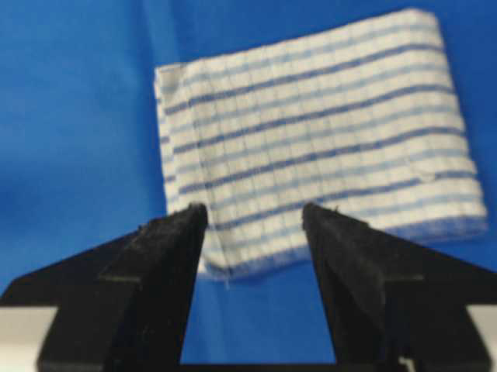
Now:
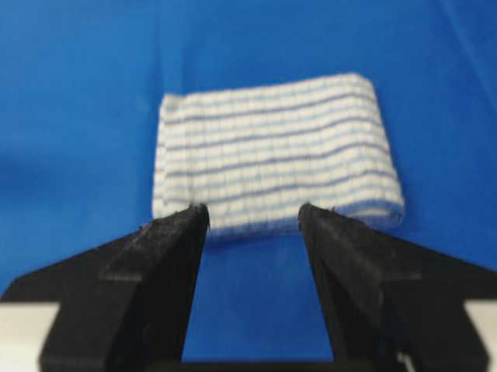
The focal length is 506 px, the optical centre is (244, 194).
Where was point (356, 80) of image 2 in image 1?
[415, 19]
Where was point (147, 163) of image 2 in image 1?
[153, 164]
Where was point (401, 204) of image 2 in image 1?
[483, 217]
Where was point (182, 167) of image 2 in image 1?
[197, 174]
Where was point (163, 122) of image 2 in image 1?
[162, 108]
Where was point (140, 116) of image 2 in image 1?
[132, 93]
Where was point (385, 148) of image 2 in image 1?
[459, 129]
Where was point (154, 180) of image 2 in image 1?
[165, 194]
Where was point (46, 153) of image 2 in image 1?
[26, 158]
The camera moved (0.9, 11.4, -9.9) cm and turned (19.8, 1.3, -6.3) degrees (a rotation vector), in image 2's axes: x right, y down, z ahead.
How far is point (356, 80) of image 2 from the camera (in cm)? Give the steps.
In image 1: (415, 19)
Lens distortion: small
Corrected for the turn = (415, 19) rotated by (-19.8, -1.3, 6.3) degrees = (402, 218)
Disparity in y = 218 − 80 = 138 px
Pixels from centre = 218 − 194 = 24 px
Depth = (focal length × move down − pixels from centre × move ahead) ÷ disparity = (506 × 11.4 − 24 × (-9.9)) ÷ 138 = (5768.4 − (-237.6)) ÷ 138 = 6006 ÷ 138 = 43.5 cm
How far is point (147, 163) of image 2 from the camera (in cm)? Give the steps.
In image 1: (153, 164)
Lens distortion: small
Corrected for the turn = (153, 164) rotated by (-19.8, -1.3, 6.3) degrees = (131, 332)
Disparity in y = 332 − 163 = 169 px
Pixels from centre = 332 − 194 = 138 px
Depth = (focal length × move down − pixels from centre × move ahead) ÷ disparity = (506 × 11.4 − 138 × (-9.9)) ÷ 169 = (5768.4 − (-1366.2)) ÷ 169 = 7134.6 ÷ 169 = 42.2 cm
